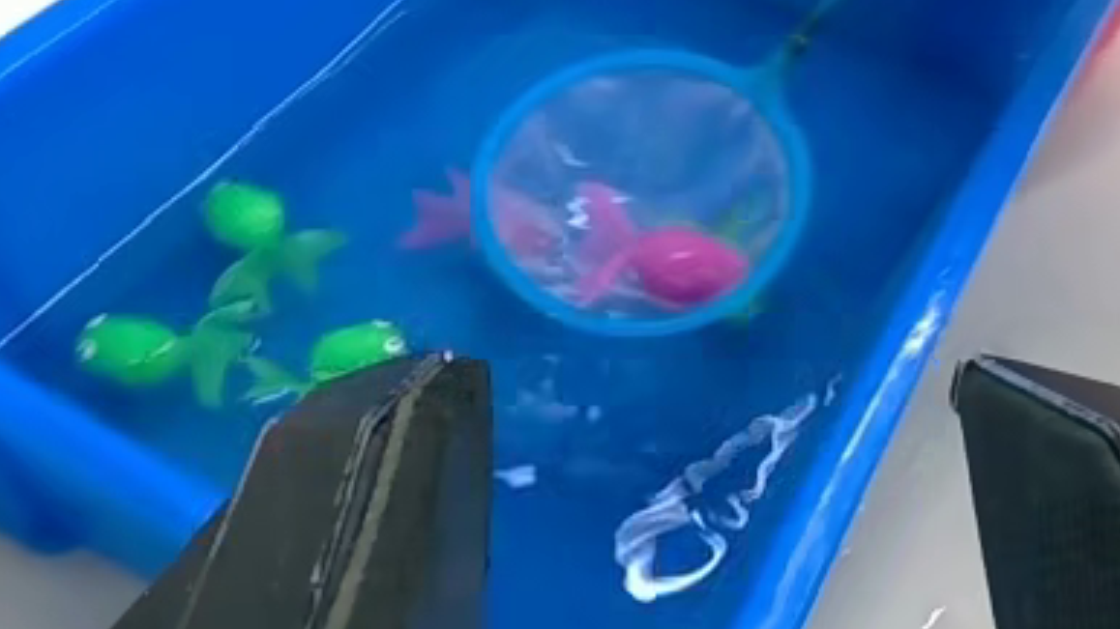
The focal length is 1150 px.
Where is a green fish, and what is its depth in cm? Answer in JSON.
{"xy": [245, 218], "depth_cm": 25.2}
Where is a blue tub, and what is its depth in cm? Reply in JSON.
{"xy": [633, 439], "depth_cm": 24.7}
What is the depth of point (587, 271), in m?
0.258
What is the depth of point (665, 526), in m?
0.238
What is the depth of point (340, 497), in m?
0.067
